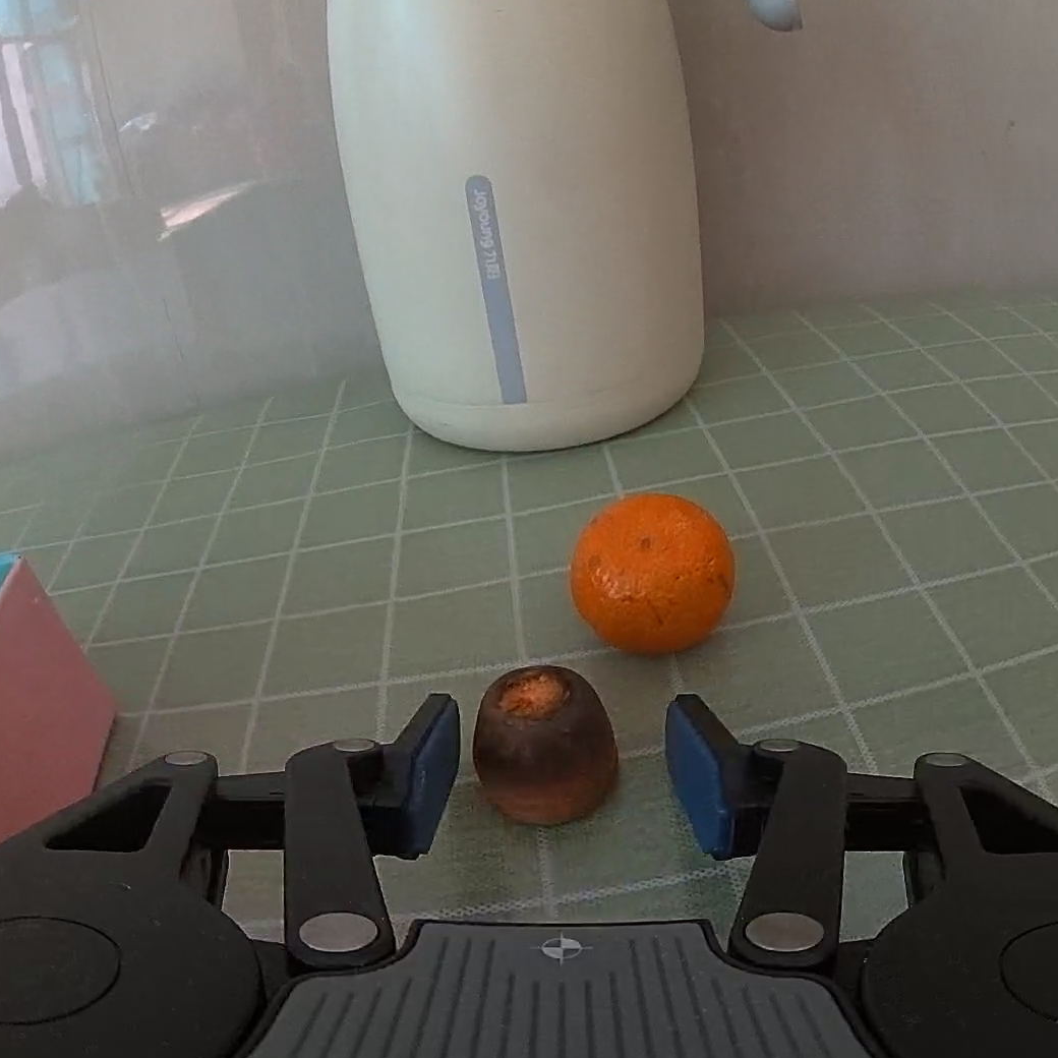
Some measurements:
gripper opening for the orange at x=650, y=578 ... 3.9 centimetres
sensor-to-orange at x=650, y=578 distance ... 17.1 centimetres
